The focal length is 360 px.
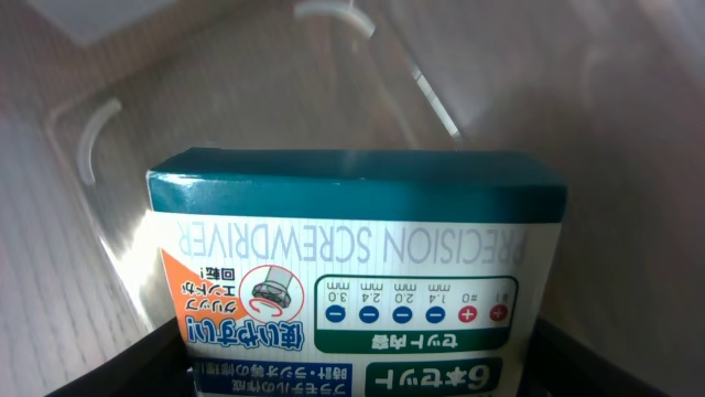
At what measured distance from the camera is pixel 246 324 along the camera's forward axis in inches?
2.60

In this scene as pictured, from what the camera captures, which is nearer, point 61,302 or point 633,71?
point 61,302

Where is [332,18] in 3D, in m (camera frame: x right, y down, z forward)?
(-0.008, -0.086, 0.172)

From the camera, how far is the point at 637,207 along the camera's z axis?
16.9 cm

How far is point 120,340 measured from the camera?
0.497ft

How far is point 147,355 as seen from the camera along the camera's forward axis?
66mm

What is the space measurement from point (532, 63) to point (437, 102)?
53 mm

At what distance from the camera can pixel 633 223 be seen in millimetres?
169

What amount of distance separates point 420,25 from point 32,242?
20.2 centimetres

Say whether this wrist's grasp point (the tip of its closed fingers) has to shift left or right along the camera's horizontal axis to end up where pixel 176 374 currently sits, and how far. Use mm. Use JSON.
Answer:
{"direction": "left", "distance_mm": 36}

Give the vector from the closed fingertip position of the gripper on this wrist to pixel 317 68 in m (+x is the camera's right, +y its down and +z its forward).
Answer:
(-0.015, -0.095, 0.074)

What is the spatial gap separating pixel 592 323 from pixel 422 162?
15.0 centimetres

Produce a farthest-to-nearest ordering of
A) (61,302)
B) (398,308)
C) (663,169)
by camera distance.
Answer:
(663,169), (61,302), (398,308)

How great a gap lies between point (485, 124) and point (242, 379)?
5.88 inches

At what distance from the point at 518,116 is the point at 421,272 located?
0.459ft

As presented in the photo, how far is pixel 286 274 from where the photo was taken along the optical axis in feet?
0.204

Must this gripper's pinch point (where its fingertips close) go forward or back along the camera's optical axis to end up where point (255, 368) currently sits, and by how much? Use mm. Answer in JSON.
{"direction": "back", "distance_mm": 25}

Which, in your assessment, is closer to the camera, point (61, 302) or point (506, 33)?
point (61, 302)

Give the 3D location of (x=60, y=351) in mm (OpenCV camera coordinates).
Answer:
(-123, 65, 150)

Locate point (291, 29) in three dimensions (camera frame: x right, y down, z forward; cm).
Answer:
(-2.8, -8.0, 17.0)

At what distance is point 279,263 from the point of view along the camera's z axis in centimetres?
6.2

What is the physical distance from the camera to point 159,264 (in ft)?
0.511

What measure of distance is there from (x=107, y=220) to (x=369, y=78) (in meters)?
0.134

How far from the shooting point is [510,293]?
6.3 centimetres

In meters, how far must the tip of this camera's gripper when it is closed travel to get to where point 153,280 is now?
0.104

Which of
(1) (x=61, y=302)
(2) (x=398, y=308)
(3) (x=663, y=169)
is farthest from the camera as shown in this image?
(3) (x=663, y=169)
